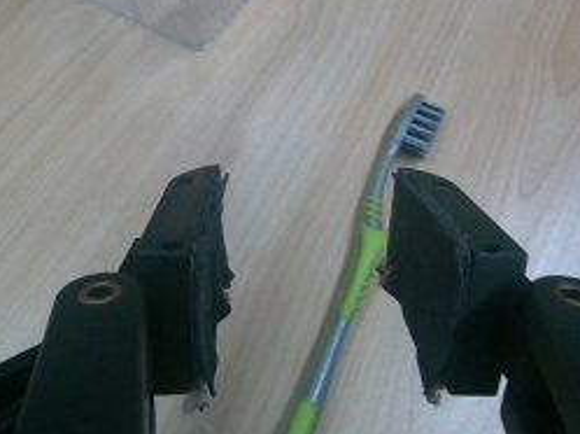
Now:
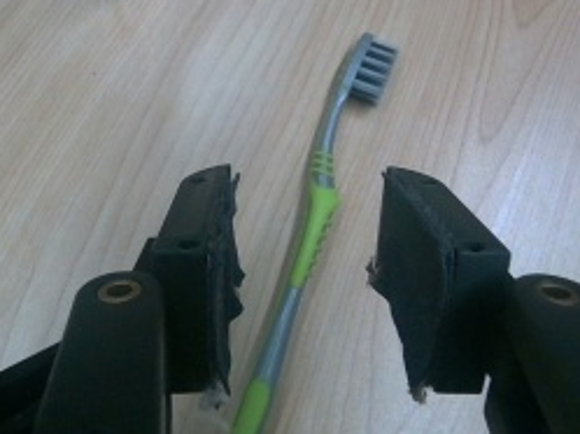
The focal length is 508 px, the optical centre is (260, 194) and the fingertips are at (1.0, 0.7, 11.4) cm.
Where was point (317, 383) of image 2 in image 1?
[359, 411]
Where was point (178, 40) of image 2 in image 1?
[245, 90]
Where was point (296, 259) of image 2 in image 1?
[345, 293]
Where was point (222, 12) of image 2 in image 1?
[286, 68]
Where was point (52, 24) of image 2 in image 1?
[135, 70]
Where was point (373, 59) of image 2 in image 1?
[423, 117]
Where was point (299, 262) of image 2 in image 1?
[348, 295]
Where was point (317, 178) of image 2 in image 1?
[368, 220]
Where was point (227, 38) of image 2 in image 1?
[289, 91]
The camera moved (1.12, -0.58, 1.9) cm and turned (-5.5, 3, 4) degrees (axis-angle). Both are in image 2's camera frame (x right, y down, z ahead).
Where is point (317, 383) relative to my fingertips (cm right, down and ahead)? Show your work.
In image 1: (359, 411)
Lens distortion: small
Corrected for the turn = (359, 411) rotated by (5.5, -3, -4) degrees = (341, 348)
Parallax in y = 348 - 383 = -35 px
Pixels from centre = 348 - 194 = 154 px
Depth = (focal length · move down - pixels from centre · move ahead) / parallax = (508 · (-0.58) - 154 · 1.9) / (-35) = (-294.64 - 292.6) / (-35) = -587.24 / (-35) = 16.8 cm
Right of the camera = (x - centre x) · depth / focal length = (317 - 260) · 16.8 / 508 = 1.9 cm
Down from the camera = (y - centre y) · depth / focal length = (383 - 194) · 16.8 / 508 = 6.3 cm
From the fingertips = (right, down, depth) - fingertips = (1.9, 6.3, 16.8) - (1.0, 0.7, 11.4) = (0.9, 5.6, 5.4) cm
Between the fingers? no
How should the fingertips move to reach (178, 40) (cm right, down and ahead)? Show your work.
In image 1: (245, 90)
Lens distortion: small
Corrected for the turn = (245, 90) rotated by (5.5, -3, -4) degrees = (208, 40)
Parallax in x = 208 - 178 = 30 px
Pixels from centre = 208 - 260 = -52 px
Depth = (focal length · move right - pixels from centre · move ahead) / parallax = (508 · 1.12 - (-52) · 1.9) / 30 = (568.96 - (-98.8)) / 30 = 667.76 / 30 = 22.3 cm
Right of the camera = (x - centre x) · depth / focal length = (178 - 260) · 22.3 / 508 = -3.6 cm
Down from the camera = (y - centre y) · depth / focal length = (40 - 194) · 22.3 / 508 = -6.8 cm
From the fingertips = (right, down, depth) - fingertips = (-3.6, -6.8, 22.3) - (1.0, 0.7, 11.4) = (-4.6, -7.5, 10.9) cm
Between the fingers? no
